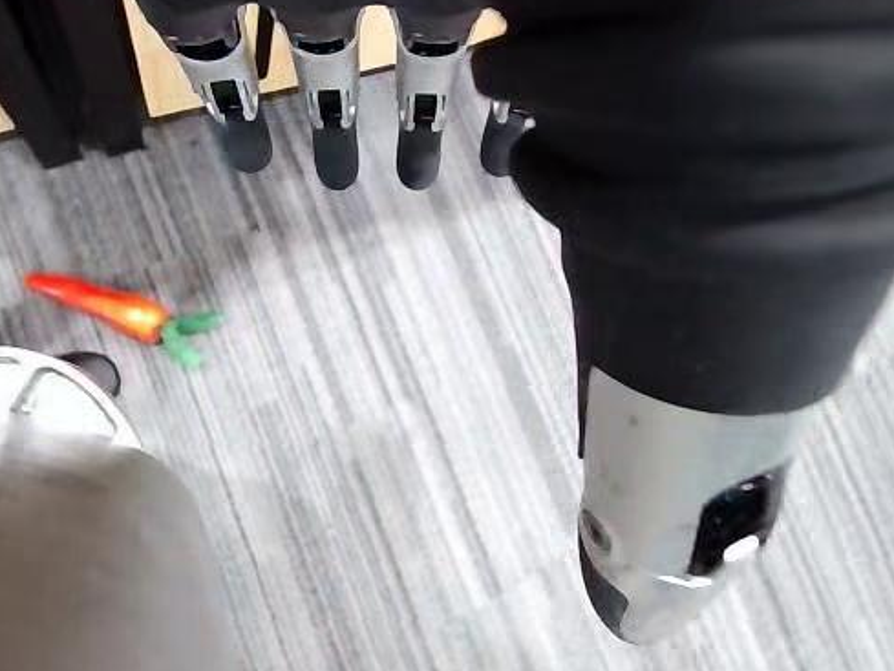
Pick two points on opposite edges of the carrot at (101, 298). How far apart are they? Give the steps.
Real size: about 13.4 cm
Opposite edges: (45, 272), (161, 327)
Apparent size = sqrt((161 - 45)^2 + (327 - 272)^2) = 128 px
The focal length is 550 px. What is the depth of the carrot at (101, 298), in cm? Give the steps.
Distance from the camera = focal length * real size / apparent size = 550 * 13.4 / 128 = 57.6 cm
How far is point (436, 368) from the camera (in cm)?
67.9
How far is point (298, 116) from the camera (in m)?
0.689
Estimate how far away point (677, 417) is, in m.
0.074
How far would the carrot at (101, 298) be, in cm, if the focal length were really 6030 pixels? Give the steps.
Distance from the camera = focal length * real size / apparent size = 6030 * 13.4 / 128 = 631.3 cm
